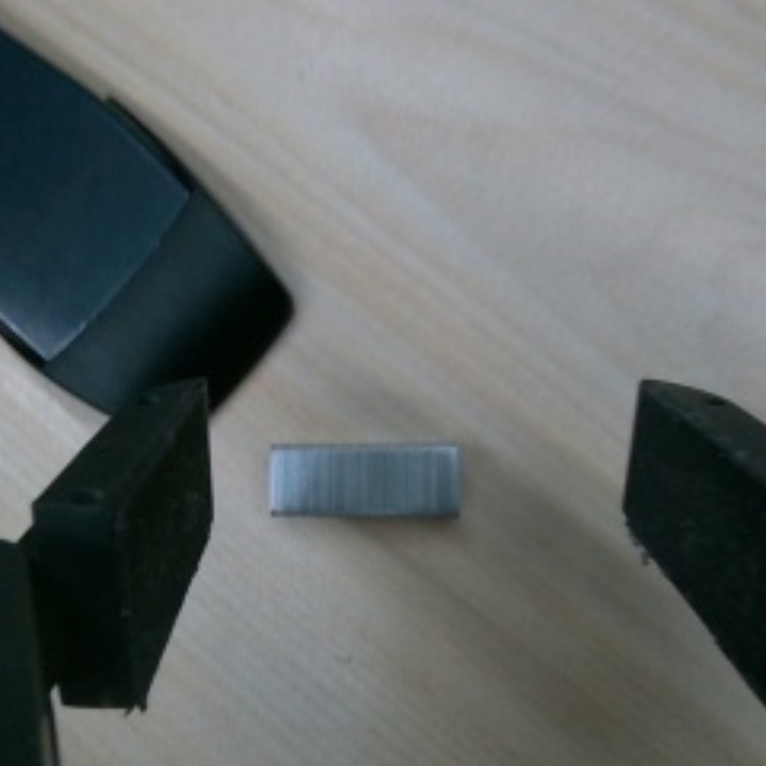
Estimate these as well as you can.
To grasp the grey staple strip, the gripper must open about 12 millimeters.
The longest side of the grey staple strip is approximately 33 millimeters.
